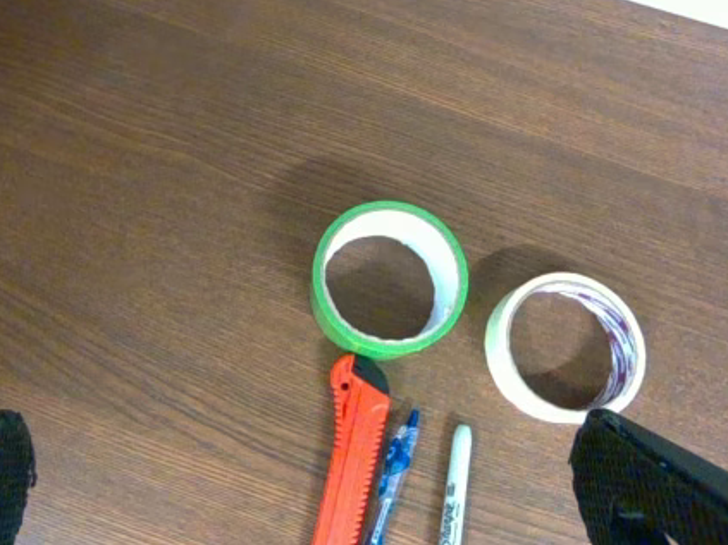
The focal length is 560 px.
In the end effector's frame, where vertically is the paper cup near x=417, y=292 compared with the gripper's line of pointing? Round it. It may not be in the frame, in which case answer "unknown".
unknown
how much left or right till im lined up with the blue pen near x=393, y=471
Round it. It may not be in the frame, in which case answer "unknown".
5 centimetres right
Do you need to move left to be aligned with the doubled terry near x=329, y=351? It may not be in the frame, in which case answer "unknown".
unknown
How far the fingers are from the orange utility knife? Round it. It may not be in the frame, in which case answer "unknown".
25 centimetres
